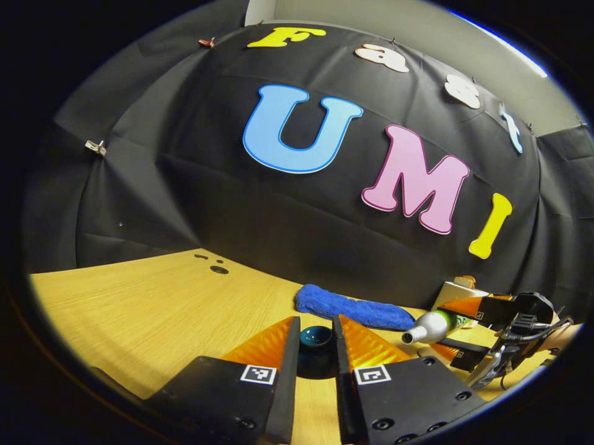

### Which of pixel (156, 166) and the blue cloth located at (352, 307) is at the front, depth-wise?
Should be the blue cloth located at (352, 307).

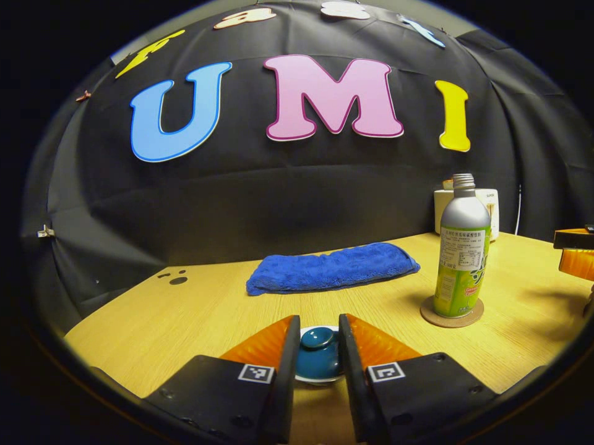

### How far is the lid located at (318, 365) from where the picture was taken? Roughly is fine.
I'd estimate 10 centimeters.

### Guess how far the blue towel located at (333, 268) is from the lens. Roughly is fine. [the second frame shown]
36 centimeters from the camera.

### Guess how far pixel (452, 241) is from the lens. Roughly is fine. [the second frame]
The depth is 16 centimeters.

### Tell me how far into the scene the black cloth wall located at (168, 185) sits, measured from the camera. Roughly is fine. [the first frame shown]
The camera is 61 centimeters from the black cloth wall located at (168, 185).

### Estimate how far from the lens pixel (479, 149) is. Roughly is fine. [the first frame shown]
Looks like 54 centimeters.

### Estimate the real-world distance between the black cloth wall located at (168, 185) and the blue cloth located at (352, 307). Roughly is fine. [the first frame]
Estimated: 75 centimeters.

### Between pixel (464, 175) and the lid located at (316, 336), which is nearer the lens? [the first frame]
That would be the lid located at (316, 336).

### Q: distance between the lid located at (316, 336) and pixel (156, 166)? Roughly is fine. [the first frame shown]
Approximately 81 centimeters.

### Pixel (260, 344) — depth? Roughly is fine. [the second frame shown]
10 centimeters, roughly.

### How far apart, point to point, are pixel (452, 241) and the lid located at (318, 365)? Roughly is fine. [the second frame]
My estimate is 19 centimeters.

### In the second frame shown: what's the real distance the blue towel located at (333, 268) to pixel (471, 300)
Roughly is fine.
roughly 25 centimeters

